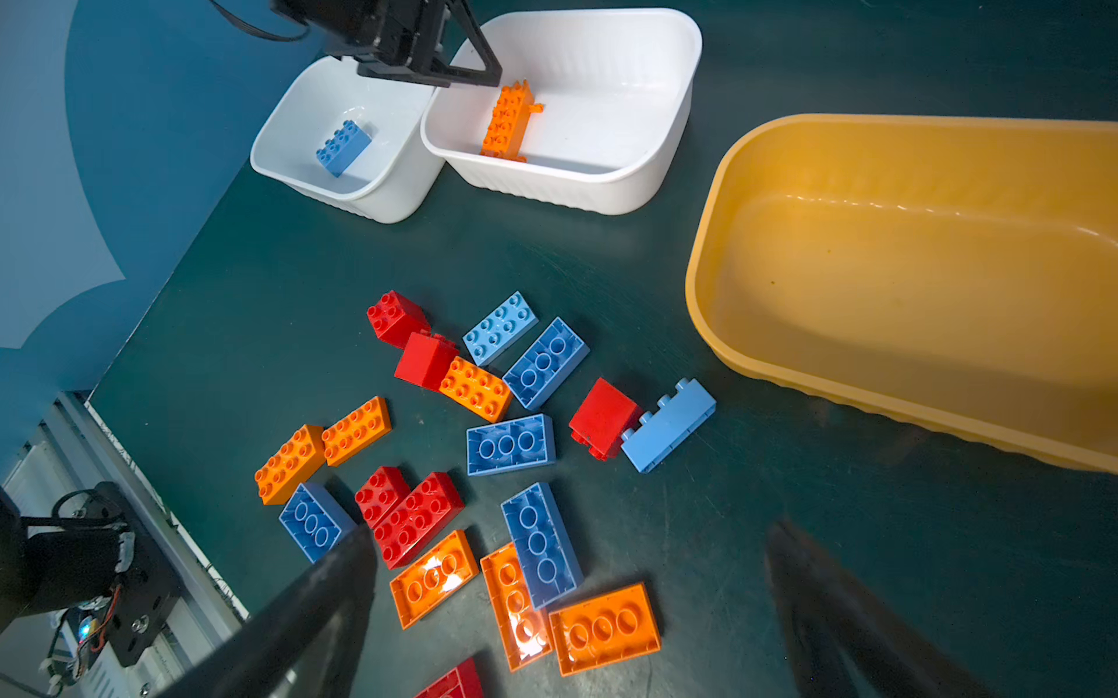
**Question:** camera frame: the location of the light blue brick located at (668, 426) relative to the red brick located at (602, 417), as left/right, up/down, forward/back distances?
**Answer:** Right: 0.041 m, then down: 0.002 m, then back: 0.018 m

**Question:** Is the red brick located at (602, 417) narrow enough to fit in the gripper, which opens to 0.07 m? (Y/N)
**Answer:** Y

